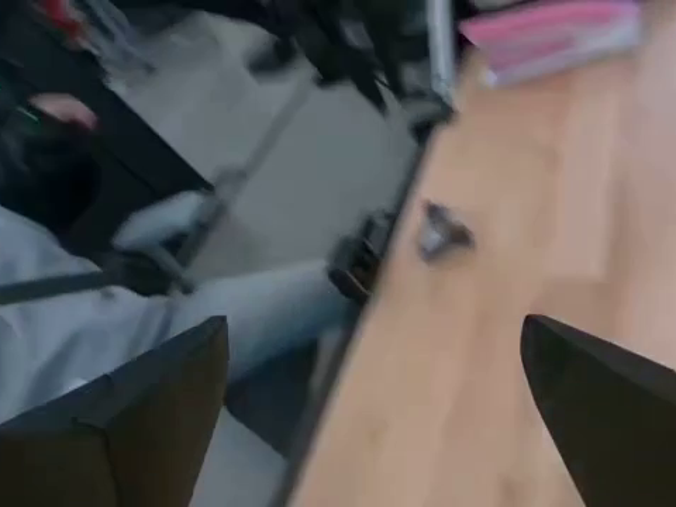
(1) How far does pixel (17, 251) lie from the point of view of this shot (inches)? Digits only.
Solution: 34.0
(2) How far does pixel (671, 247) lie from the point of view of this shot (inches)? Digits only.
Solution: 13.2
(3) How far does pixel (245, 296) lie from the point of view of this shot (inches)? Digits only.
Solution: 34.8
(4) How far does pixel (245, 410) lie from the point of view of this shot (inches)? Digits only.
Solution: 32.5
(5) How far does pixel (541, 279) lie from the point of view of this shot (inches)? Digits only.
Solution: 14.6
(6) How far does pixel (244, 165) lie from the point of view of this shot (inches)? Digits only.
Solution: 118.4
